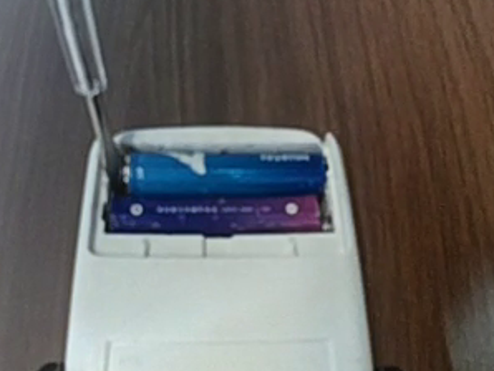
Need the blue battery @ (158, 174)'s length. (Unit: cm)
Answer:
4.1
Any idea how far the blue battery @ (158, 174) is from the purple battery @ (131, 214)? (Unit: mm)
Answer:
10
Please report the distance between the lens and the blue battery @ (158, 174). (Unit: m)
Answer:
0.112
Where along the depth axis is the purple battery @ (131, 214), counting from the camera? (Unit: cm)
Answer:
10.6
